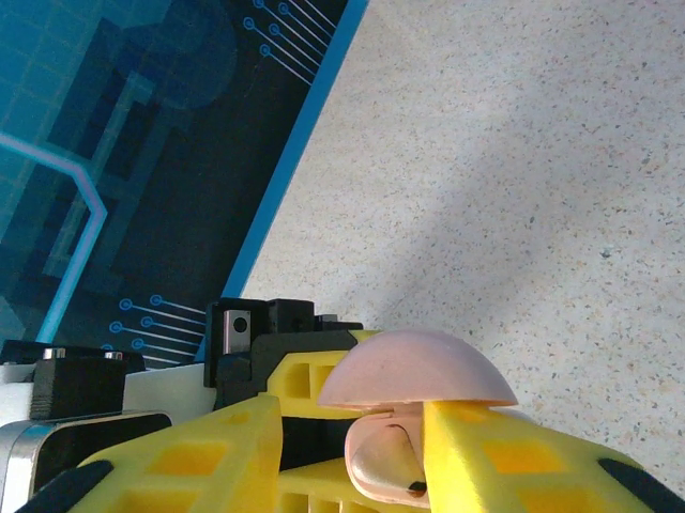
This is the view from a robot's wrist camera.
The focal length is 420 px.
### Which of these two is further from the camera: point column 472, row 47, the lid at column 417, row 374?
Point column 472, row 47

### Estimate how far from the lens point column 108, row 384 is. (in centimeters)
12.2 cm

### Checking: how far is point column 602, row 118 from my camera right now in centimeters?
32.9 cm

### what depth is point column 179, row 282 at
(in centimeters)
66.4 cm

